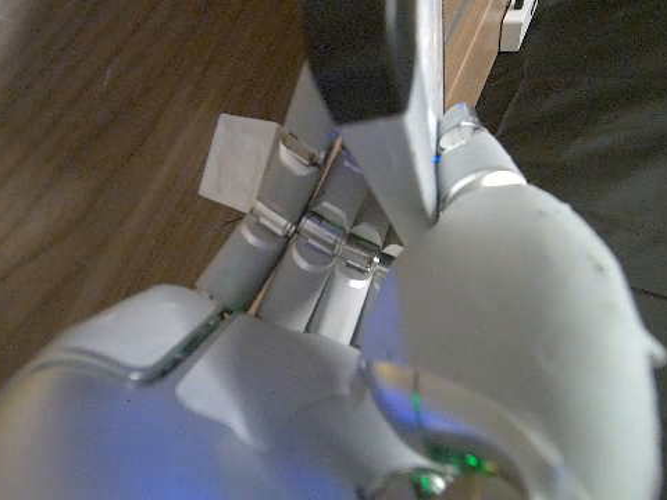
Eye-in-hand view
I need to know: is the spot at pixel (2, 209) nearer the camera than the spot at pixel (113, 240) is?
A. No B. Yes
B. Yes

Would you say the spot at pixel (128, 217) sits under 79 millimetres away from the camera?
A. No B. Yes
A. No

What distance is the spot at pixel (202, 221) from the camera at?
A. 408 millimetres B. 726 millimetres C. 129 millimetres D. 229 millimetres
D. 229 millimetres

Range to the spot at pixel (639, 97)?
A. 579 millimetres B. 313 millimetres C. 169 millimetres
A. 579 millimetres

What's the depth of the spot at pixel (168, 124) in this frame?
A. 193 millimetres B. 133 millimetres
A. 193 millimetres

